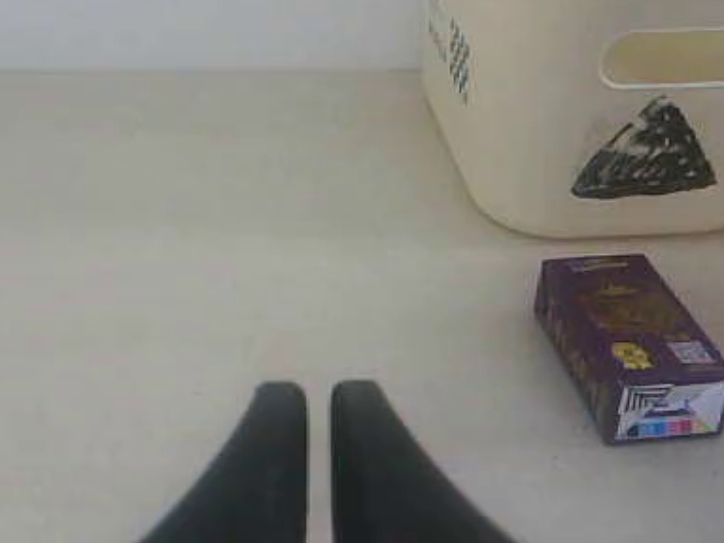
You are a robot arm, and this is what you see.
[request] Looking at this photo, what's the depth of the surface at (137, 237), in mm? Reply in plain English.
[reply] From the lens, the surface at (137, 237) is about 484 millimeters away.
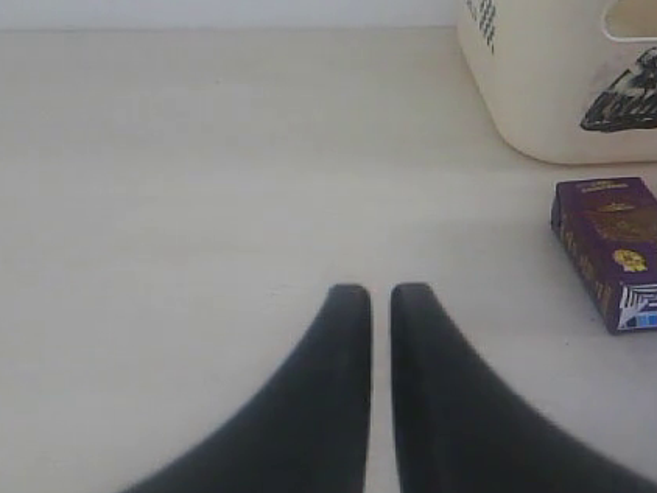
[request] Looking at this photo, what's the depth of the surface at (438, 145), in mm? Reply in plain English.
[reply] From the lens, the surface at (438, 145) is about 506 millimeters away.
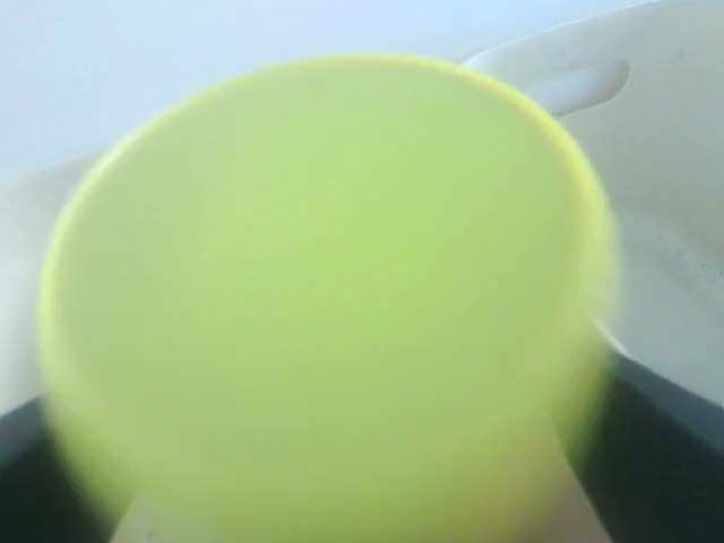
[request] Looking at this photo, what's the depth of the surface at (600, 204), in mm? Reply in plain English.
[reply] From the lens, the surface at (600, 204) is about 336 millimeters away.
